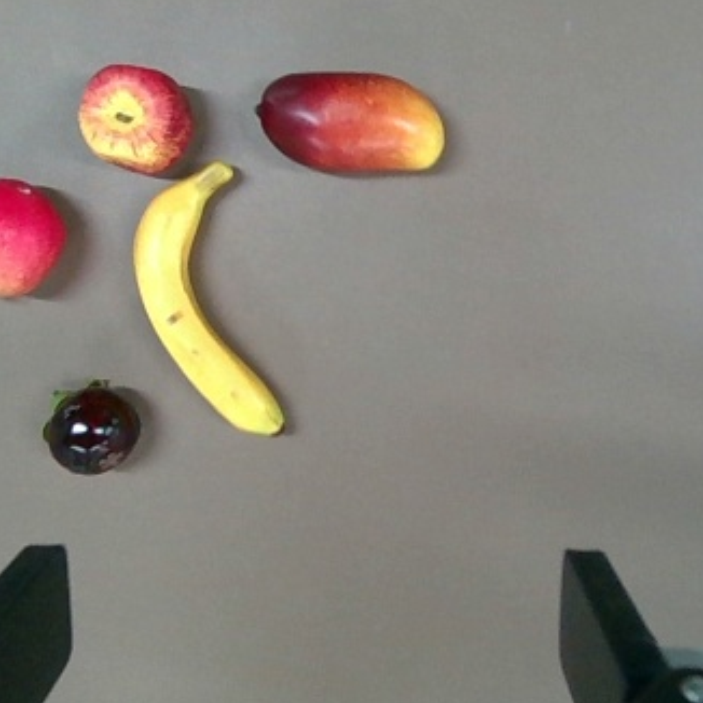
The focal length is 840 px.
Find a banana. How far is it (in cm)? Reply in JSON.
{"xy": [167, 233], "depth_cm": 56.3}
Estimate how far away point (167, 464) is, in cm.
60.9
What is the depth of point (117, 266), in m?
0.603
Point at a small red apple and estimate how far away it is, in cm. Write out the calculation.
Position in the image: (136, 115)
Endpoints: (83, 100), (190, 135)
Apparent size = √((190 - 83)² + (135 - 100)²) = 113 px
Actual size ≈ 7.0 cm
Depth = focal length · actual size / apparent size = 840 · 7.0 / 113 = 52.0 cm
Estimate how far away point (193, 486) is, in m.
0.608
